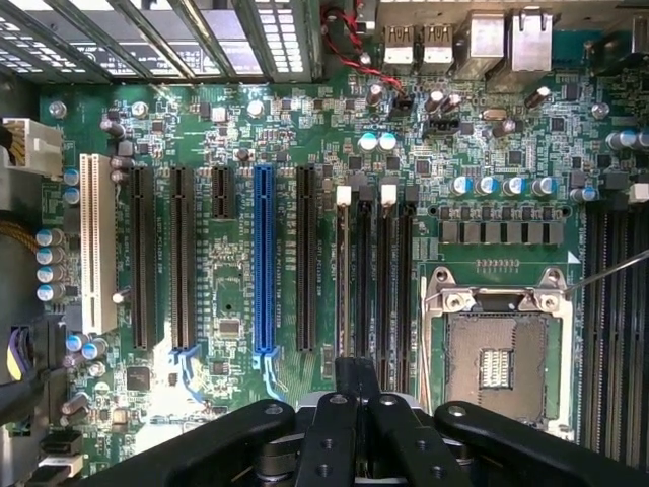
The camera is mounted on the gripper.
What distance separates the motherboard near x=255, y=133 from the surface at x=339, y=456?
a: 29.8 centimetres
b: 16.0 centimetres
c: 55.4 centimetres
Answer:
b
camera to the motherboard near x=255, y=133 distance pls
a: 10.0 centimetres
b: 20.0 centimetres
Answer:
b
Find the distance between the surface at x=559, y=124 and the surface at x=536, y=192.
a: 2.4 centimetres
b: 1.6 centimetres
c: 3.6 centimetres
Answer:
c
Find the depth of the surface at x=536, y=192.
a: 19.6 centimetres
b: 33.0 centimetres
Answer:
a
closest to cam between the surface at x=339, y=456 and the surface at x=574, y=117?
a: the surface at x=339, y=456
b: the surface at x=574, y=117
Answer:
a
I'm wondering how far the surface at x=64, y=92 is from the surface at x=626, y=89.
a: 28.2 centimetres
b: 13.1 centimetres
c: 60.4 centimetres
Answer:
a
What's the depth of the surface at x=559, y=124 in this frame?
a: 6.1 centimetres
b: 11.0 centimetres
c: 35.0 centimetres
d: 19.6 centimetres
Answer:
d
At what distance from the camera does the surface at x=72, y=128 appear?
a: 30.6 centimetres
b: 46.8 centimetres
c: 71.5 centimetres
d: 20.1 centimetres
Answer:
d
